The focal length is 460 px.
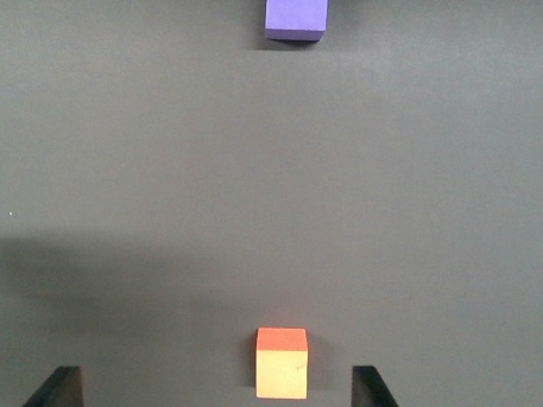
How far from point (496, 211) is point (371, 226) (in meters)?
0.147

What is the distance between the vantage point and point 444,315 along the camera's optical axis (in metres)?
0.586

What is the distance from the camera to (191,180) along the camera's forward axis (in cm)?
56.0

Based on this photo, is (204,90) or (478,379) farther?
(478,379)

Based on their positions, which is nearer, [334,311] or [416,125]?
[416,125]

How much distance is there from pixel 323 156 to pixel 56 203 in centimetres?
34.0

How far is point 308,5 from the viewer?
0.471 metres

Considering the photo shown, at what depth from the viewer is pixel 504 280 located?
57.8 centimetres

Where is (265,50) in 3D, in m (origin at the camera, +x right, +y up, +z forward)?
(-0.008, 0.176, 0.534)

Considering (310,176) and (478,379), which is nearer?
(310,176)

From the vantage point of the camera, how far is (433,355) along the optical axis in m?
0.596

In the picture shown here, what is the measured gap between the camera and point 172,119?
21.56 inches

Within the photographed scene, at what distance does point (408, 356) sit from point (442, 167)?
0.244 meters

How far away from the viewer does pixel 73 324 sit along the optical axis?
0.594 m

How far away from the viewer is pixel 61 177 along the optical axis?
56.1 centimetres

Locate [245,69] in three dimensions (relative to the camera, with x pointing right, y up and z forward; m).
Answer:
(-0.031, 0.155, 0.538)

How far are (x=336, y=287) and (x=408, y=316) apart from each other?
97mm

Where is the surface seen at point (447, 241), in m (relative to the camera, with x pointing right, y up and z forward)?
(0.212, -0.047, 0.570)

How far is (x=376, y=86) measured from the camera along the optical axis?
0.541 meters

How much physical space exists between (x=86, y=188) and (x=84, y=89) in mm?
120

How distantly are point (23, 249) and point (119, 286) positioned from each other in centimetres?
13.6
